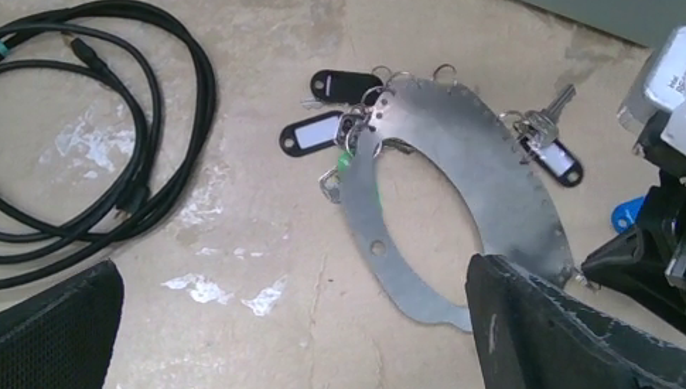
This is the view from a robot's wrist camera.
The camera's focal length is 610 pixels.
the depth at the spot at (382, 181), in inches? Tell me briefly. The range from the camera to the spot at (382, 181) is 15.3 in.
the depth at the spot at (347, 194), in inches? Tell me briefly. The range from the camera to the spot at (347, 194) is 15.0 in.
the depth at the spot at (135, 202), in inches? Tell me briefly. The range from the camera to the spot at (135, 202) is 14.8 in.
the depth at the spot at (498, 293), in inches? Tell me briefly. The range from the camera to the spot at (498, 293) is 5.0 in.
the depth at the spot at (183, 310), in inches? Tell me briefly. The range from the camera to the spot at (183, 310) is 14.4 in.
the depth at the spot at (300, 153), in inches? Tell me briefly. The range from the camera to the spot at (300, 153) is 15.4 in.
